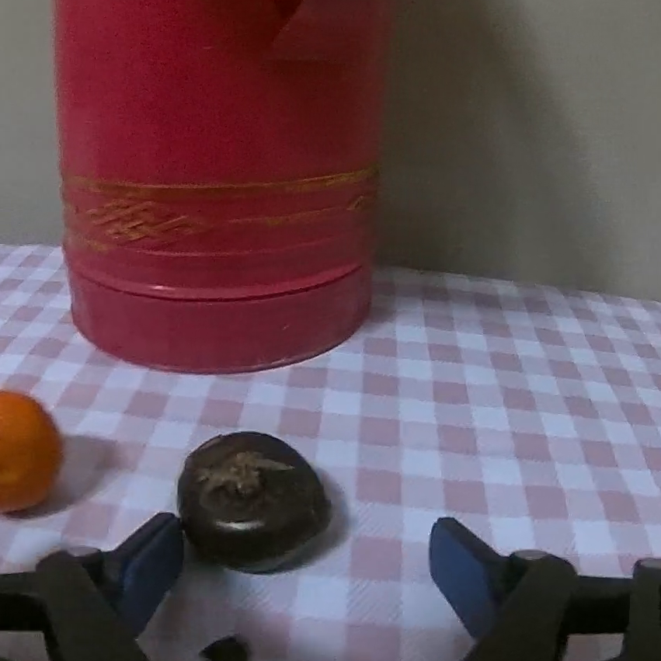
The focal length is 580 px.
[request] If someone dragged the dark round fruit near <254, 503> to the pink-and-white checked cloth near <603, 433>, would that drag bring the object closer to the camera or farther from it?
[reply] farther
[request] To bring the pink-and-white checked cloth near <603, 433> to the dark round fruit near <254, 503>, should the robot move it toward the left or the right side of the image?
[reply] left
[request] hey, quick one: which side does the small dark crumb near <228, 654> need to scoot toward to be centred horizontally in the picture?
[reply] right
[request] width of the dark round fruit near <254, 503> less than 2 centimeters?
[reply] no
